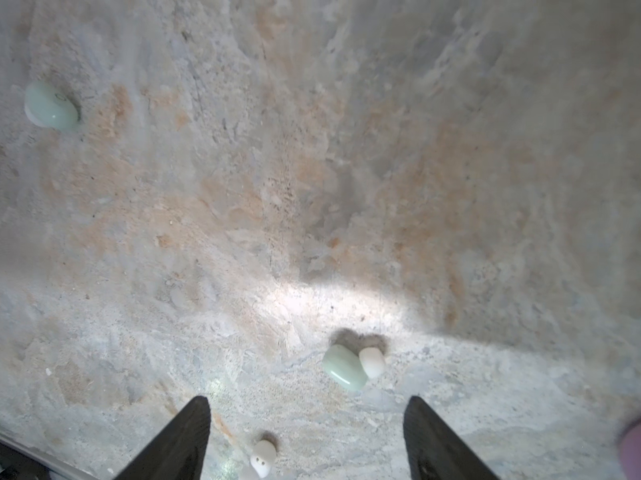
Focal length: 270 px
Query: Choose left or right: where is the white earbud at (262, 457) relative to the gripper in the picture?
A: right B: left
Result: B
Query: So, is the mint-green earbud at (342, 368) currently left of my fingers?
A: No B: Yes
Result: A
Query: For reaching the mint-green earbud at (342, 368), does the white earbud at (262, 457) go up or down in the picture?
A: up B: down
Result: A
